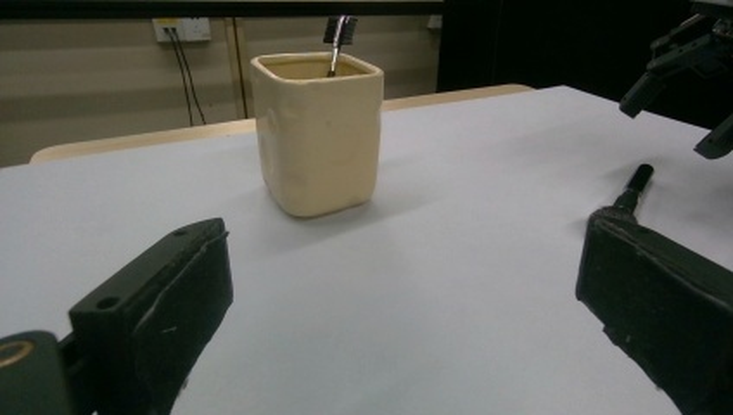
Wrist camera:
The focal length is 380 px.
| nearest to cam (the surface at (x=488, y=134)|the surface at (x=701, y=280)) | The surface at (x=701, y=280). |
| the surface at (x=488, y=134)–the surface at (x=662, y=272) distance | 431 millimetres. |
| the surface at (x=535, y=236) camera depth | 294 millimetres. |
